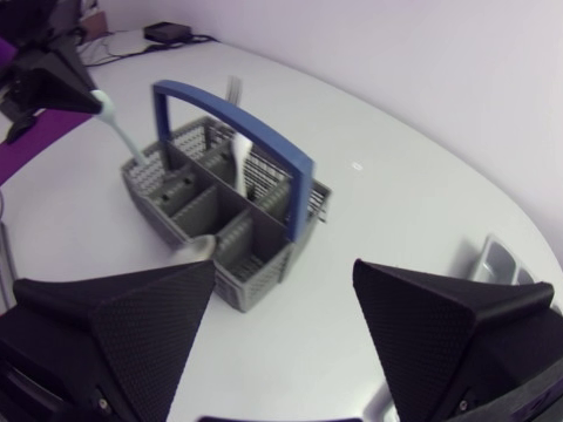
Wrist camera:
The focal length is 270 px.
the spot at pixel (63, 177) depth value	16.0 in
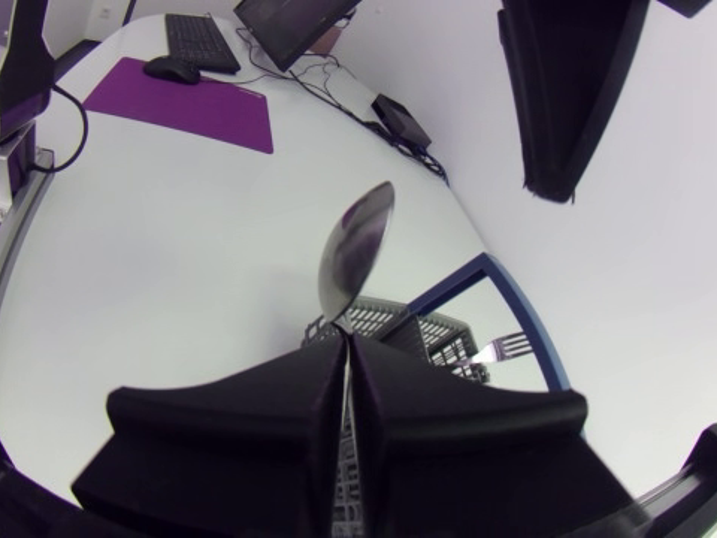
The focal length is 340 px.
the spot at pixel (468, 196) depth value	35.4 in
